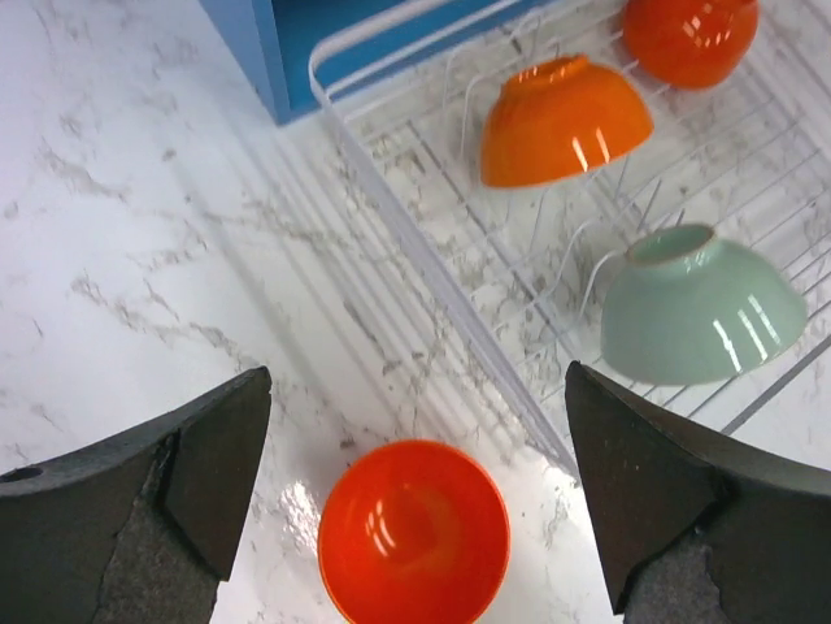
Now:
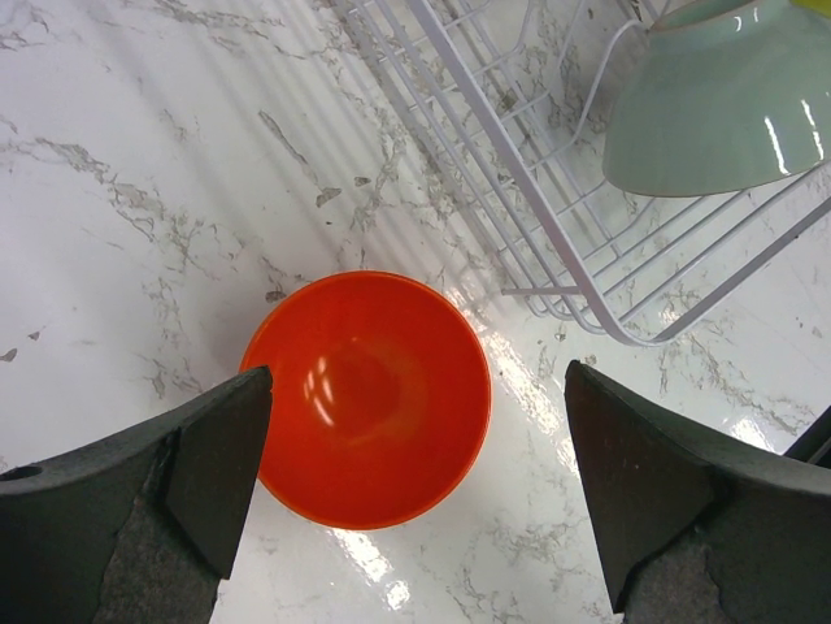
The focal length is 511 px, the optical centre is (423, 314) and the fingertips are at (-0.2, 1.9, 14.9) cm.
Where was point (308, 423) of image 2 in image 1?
[368, 553]
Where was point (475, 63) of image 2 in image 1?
[508, 263]
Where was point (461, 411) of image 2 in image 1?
[487, 550]
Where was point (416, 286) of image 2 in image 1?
[452, 451]
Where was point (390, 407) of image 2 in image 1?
[432, 543]
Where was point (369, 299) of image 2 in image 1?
[419, 459]
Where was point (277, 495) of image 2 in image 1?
[343, 613]
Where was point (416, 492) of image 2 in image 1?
[452, 613]
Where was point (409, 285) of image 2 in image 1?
[447, 450]
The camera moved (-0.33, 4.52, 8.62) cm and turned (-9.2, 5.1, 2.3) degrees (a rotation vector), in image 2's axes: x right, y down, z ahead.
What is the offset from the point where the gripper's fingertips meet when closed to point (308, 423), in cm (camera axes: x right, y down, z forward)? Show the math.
Match in image 1: (368, 553)
Lens distortion: small
Corrected for the turn = (368, 553) rotated by (9.2, -5.1, -2.3) degrees = (334, 464)
Parallax in y = 464 - 423 = 41 px
Pixels from centre = 464 - 314 = 150 px
Depth = (focal length * move down - pixels from centre * move ahead) / parallax = (511 * 4.52 - 150 * 8.62) / 41 = (2309.72 - 1293) / 41 = 1016.72 / 41 = 24.8 cm
Right of the camera = (x - centre x) * depth / focal length = (308 - 423) * 24.8 / 511 = -5.6 cm
Down from the camera = (y - centre y) * depth / focal length = (423 - 314) * 24.8 / 511 = 5.3 cm
From the fingertips = (right, down, depth) - fingertips = (-5.6, 5.3, 24.8) - (-0.2, 1.9, 14.9) = (-5.4, 3.4, 9.9) cm
Would closing now pinch that exact spot? no
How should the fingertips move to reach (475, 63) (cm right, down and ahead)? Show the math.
Match in image 1: (508, 263)
Lens distortion: small
Corrected for the turn = (508, 263) rotated by (9.2, -5.1, -2.3) degrees = (460, 176)
Parallax in y = 176 - 63 = 113 px
Pixels from centre = 176 - 314 = -138 px
Depth = (focal length * move down - pixels from centre * move ahead) / parallax = (511 * 4.52 - (-138) * 8.62) / 113 = (2309.72 - (-1189.56)) / 113 = 3499.28 / 113 = 31.0 cm
Right of the camera = (x - centre x) * depth / focal length = (475 - 423) * 31.0 / 511 = 3.2 cm
Down from the camera = (y - centre y) * depth / focal length = (63 - 314) * 31.0 / 511 = -15.2 cm
From the fingertips = (right, down, depth) - fingertips = (3.2, -15.2, 31.0) - (-0.2, 1.9, 14.9) = (3.4, -17.1, 16.1) cm
Would closing now pinch that exact spot? no
